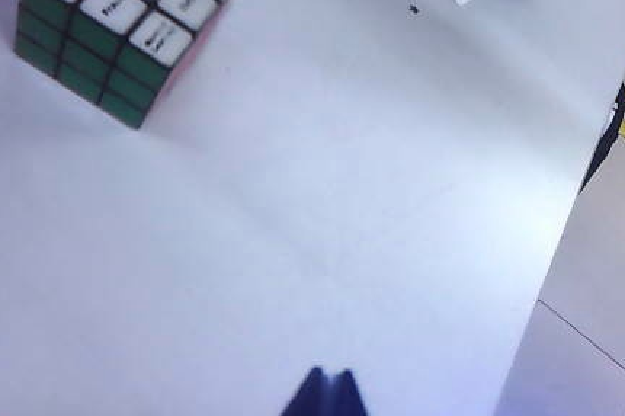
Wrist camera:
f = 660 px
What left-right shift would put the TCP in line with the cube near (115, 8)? Left: 9.0 cm.
